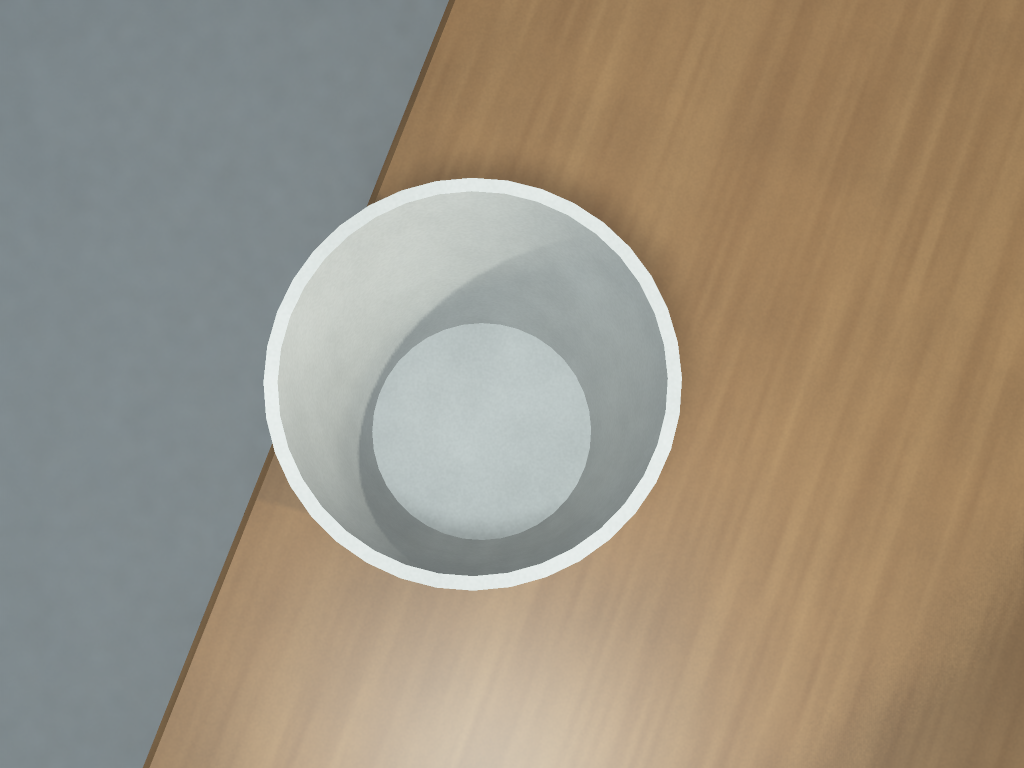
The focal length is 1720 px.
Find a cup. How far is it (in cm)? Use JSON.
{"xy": [472, 384], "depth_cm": 44.5}
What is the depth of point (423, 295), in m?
0.42
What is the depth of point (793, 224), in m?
0.46
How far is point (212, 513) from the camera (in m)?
1.29
